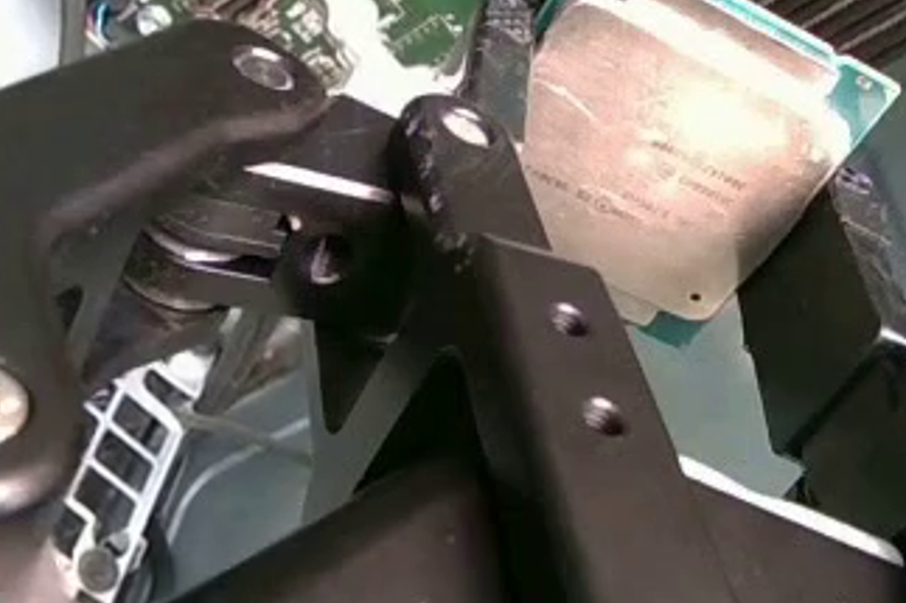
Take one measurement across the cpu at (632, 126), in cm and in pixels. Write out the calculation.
True size ≈ 4.0 cm
Edge pixels: (530, 69), (795, 217)
Size in the image = sqrt((795 - 530)^2 + (217 - 69)^2) = 304 px
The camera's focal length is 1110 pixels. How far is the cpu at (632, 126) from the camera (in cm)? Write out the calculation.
Depth = focal length * true size / size in the image = 1110 * 4.0 / 304 = 14.6 cm
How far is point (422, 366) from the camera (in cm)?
9.7
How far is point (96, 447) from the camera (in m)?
0.278
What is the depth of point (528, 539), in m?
0.072
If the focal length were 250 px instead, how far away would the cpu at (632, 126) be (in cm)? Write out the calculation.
Depth = focal length * true size / size in the image = 250 * 4.0 / 304 = 3.3 cm
